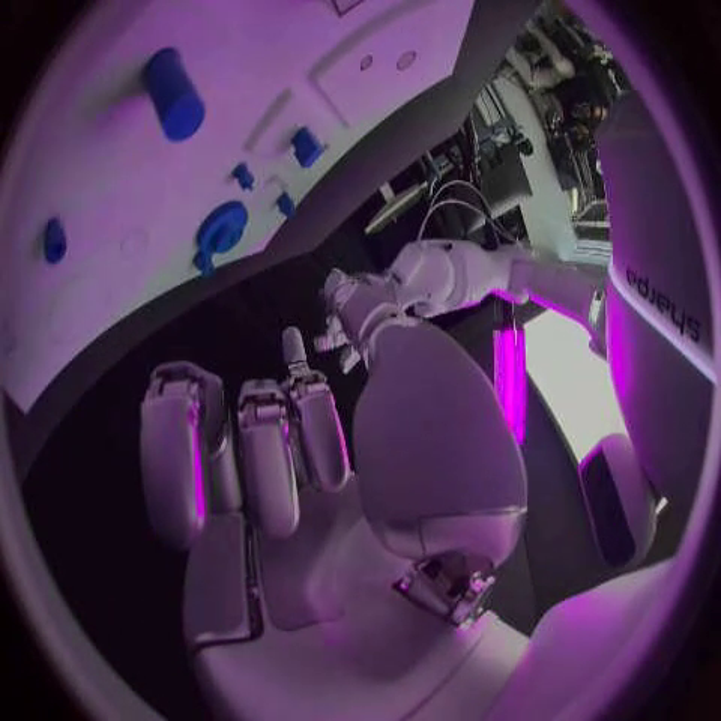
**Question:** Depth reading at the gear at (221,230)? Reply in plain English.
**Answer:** It's 0.163m away.

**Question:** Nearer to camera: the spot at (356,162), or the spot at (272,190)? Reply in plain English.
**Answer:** Should be the spot at (272,190).

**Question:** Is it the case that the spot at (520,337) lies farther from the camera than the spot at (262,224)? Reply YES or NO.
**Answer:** YES

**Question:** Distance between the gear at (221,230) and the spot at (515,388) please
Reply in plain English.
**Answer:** Around 0.873m, point to point.

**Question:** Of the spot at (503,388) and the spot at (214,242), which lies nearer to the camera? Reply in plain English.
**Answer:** Going with the spot at (214,242).

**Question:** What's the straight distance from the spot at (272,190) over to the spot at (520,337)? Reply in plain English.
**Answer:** Roughly 0.816m.

